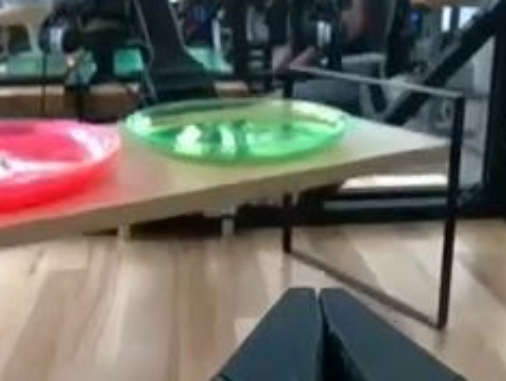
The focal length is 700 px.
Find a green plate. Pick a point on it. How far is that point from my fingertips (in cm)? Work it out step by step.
Where the fingertips would meet: pixel (324, 320), depth ≈ 11.0 cm
Green plate: pixel (234, 128), depth ≈ 50.2 cm
Ahead = object depth − fingertip depth = 50.2 − 11.0 = 39.2 cm
Right of the fingertips ≈ -2.8 cm
Down from the fingertips ≈ -6.8 cm
Total distance = √(ahead² + right² + down²) = √(39.2² + (-2.8)² + (-6.8)²) = 39.9 cm
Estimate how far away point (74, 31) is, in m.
1.775
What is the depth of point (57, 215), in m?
0.345
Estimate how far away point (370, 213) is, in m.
0.762
